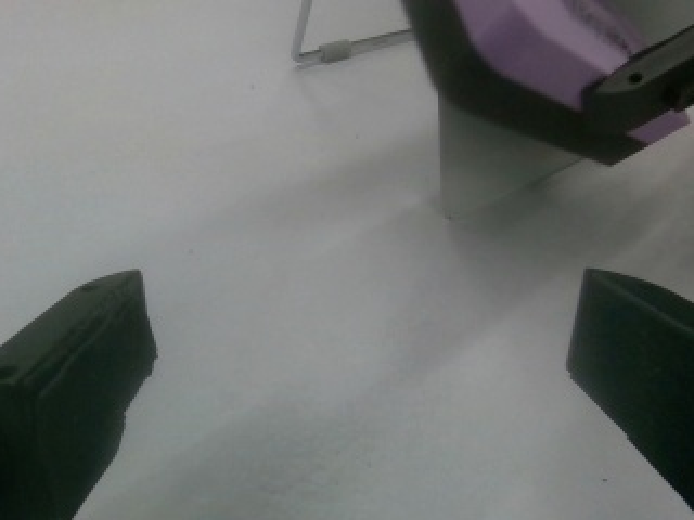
distance from camera to the point at column 536, row 360: 16 cm
measured depth of the point at column 619, row 447: 14 cm
larger camera distance the point at column 521, row 462 or the point at column 311, row 271: The point at column 311, row 271
the point at column 311, row 271 to the point at column 619, row 447 straight line: 11 cm
the point at column 367, row 122-the point at column 638, row 414 closer to camera: The point at column 638, row 414
